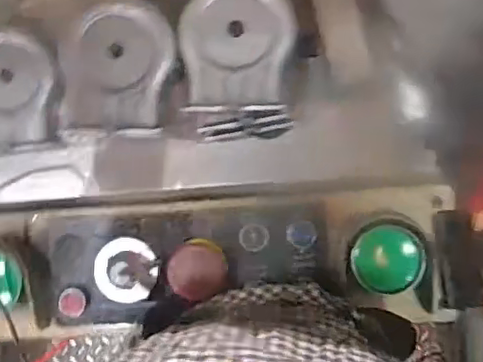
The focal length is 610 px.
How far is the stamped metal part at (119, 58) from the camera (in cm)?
52.6
